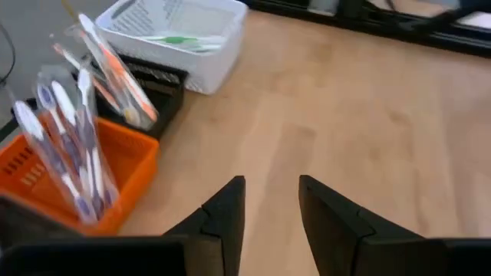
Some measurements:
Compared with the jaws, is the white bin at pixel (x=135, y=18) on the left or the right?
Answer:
left
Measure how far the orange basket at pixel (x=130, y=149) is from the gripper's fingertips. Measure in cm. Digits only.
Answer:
24.3
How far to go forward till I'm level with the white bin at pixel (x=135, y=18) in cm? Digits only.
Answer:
36.9
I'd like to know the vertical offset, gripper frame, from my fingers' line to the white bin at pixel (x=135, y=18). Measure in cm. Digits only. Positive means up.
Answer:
10.9
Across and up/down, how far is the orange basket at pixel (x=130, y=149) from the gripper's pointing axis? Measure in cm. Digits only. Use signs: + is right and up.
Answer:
(-15.2, -5.7)
